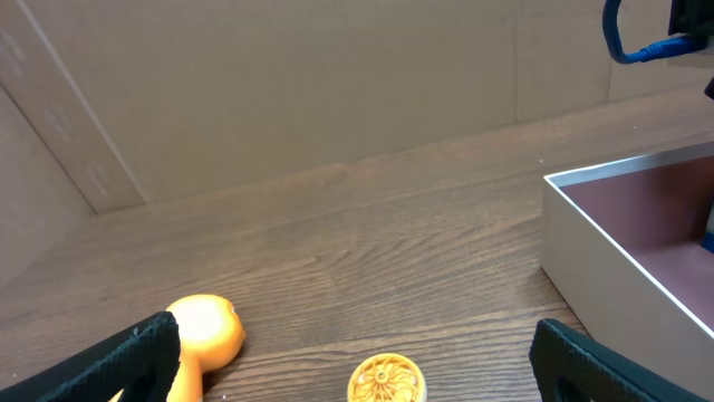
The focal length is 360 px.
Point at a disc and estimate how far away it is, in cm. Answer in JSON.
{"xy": [387, 381], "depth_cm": 23.5}
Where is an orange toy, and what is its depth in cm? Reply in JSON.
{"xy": [206, 328], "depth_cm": 27.9}
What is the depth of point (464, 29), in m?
0.516
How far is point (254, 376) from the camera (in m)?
0.289
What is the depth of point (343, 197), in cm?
51.1
